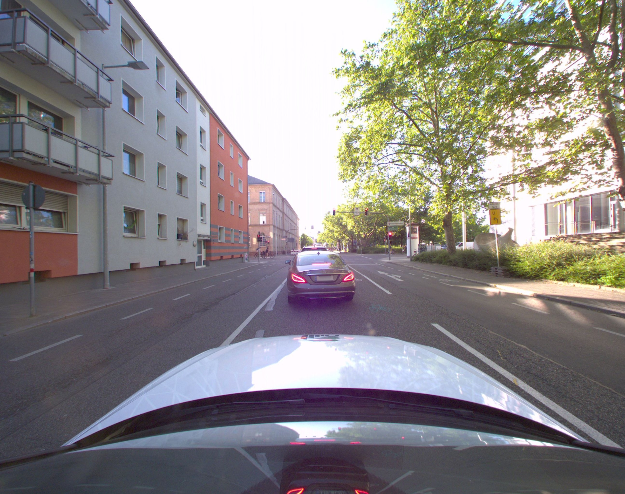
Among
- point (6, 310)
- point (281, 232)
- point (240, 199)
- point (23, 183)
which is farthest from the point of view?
point (281, 232)

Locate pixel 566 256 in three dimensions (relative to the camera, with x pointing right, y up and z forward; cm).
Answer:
(983, -41, 923)

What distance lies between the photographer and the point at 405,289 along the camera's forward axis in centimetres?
833

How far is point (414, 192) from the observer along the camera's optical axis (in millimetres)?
20142

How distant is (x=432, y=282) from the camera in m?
10.1

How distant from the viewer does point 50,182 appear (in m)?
7.42

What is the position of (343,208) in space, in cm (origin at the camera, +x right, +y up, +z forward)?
(560, 760, 4866)

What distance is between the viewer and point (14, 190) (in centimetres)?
680

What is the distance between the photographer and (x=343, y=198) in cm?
4732

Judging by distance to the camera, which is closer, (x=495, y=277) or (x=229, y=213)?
(x=495, y=277)

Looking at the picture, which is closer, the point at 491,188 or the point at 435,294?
the point at 435,294

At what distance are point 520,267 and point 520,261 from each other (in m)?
0.30

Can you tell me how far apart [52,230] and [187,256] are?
734 centimetres

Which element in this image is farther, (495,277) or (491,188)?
(491,188)

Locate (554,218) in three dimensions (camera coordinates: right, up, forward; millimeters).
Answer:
(23000, 2619, 22615)

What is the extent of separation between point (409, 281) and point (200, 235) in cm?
1409

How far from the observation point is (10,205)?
6840mm

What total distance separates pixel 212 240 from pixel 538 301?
18876 mm

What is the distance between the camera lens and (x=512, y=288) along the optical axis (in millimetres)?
8320

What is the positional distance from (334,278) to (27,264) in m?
8.94

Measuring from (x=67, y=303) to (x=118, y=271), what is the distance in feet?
11.7

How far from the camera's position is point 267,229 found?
147ft

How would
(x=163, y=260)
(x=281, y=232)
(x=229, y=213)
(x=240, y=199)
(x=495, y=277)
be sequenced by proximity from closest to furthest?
(x=495, y=277) < (x=163, y=260) < (x=229, y=213) < (x=240, y=199) < (x=281, y=232)
